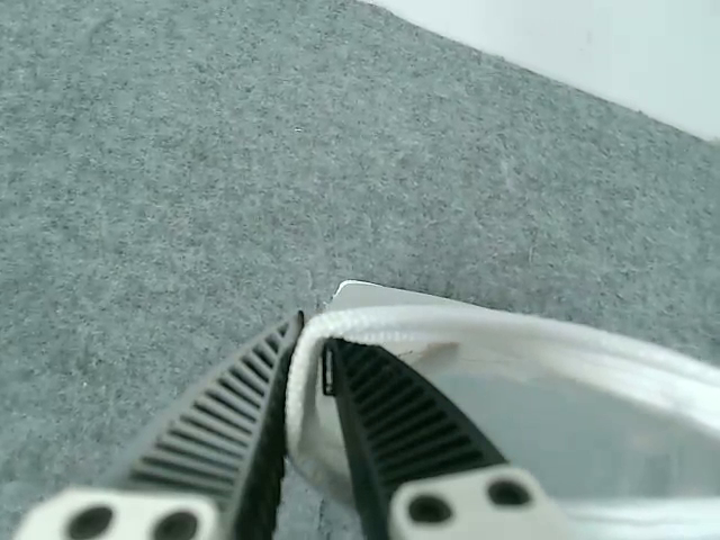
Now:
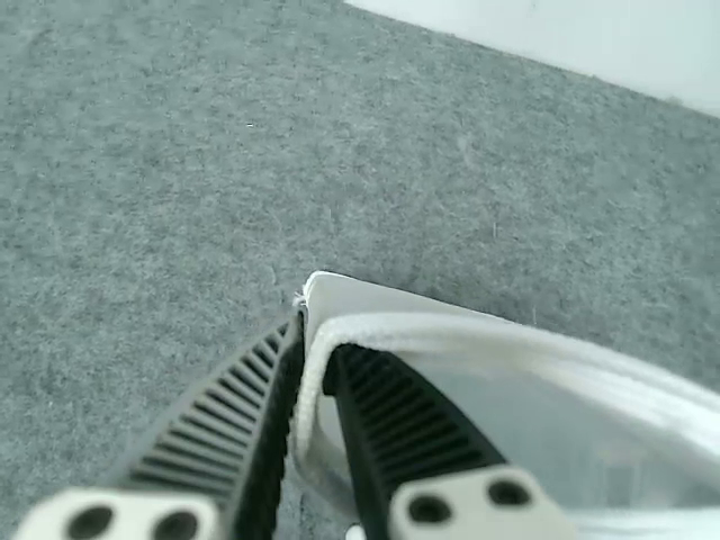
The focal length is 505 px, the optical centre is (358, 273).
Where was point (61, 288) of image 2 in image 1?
[103, 272]
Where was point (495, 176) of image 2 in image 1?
[535, 201]
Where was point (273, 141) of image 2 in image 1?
[320, 147]
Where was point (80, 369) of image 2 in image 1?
[116, 353]
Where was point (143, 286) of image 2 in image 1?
[183, 277]
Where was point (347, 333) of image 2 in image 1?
moved
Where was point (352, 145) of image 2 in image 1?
[396, 158]
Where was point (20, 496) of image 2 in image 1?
[48, 474]
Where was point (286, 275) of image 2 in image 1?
[322, 280]
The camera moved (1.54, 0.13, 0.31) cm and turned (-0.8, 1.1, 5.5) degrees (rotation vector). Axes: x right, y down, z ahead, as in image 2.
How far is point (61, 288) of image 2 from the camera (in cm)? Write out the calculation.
Same point in image 1: (103, 272)
Lens distortion: small
Without the rotation = (103, 272) rotated by (0.8, -1.1, -5.5) degrees = (92, 290)
Shift in x = 92 − 61 = 31 px
Pixels from centre = 92 − 358 = -266 px
Depth = (focal length × move right − pixels from centre × move ahead) / shift = (505 × 1.54 − (-266) × 0.31) / 31 = (777.7 − (-82.46)) / 31 = 860.16 / 31 = 27.7 cm
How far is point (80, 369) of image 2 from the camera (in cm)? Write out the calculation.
Same point in image 1: (116, 353)
Lens distortion: small
Without the rotation = (116, 353) rotated by (0.8, -1.1, -5.5) degrees = (113, 370)
Shift in x = 113 − 80 = 33 px
Pixels from centre = 113 − 358 = -245 px
Depth = (focal length × move right − pixels from centre × move ahead) / shift = (505 × 1.54 − (-245) × 0.31) / 33 = (777.7 − (-75.95)) / 33 = 853.65 / 33 = 25.9 cm
